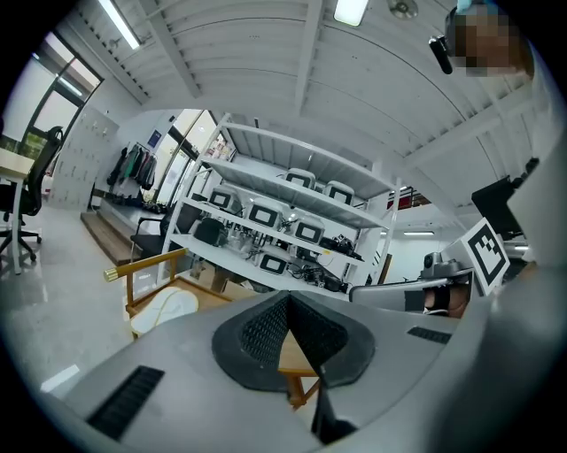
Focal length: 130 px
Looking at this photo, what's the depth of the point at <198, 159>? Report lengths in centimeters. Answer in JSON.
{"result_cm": 103.9}

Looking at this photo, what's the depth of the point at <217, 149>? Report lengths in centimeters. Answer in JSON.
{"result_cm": 109.0}

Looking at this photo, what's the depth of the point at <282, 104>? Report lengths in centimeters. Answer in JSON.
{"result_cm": 159.9}

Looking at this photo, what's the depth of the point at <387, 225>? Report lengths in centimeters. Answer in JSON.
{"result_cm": 110.8}

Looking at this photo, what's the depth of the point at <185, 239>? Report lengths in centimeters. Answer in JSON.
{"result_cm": 109.3}

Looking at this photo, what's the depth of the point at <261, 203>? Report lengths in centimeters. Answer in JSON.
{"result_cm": 115.3}

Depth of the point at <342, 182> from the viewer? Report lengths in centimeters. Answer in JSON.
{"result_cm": 151.9}

